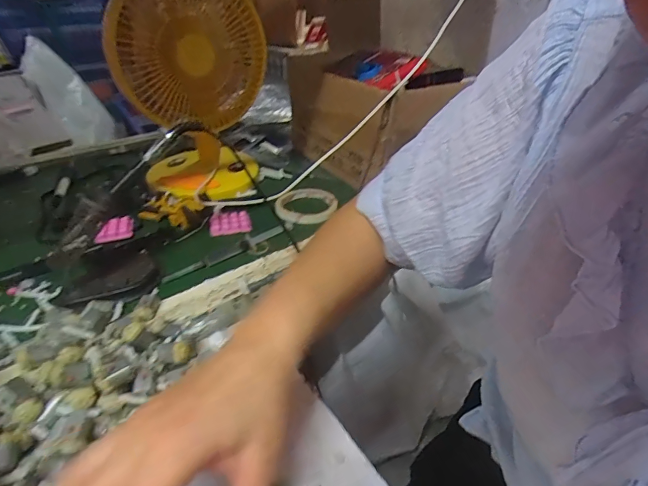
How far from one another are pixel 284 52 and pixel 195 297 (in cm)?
151.8

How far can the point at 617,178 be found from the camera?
0.616 feet

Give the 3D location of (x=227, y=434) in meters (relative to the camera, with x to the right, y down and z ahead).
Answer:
(-0.049, 0.097, 0.195)

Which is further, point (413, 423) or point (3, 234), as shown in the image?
point (413, 423)

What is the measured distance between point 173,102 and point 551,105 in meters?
0.503

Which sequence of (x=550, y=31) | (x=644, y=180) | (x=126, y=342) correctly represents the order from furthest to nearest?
(x=126, y=342) > (x=550, y=31) > (x=644, y=180)

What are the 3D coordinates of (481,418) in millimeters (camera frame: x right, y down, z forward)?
(162, 181, 397)

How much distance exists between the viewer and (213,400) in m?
0.203

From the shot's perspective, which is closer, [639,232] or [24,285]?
[639,232]

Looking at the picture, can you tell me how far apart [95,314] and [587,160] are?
0.421m

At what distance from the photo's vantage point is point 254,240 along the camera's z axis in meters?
0.545

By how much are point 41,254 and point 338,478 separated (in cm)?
49.0

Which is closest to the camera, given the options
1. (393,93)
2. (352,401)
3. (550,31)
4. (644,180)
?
(644,180)

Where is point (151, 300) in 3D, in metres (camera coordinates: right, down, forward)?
(-0.190, 0.063, 0.424)

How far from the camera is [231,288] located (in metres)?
0.460

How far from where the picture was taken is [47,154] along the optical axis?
0.772 meters

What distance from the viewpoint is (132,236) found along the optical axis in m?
0.557

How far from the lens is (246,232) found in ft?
1.890

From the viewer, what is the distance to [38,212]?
613 millimetres

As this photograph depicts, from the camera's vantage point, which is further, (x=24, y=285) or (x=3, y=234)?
(x=3, y=234)

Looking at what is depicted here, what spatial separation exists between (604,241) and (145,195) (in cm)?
60.0

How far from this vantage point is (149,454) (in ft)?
0.590

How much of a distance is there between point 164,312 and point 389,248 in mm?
255
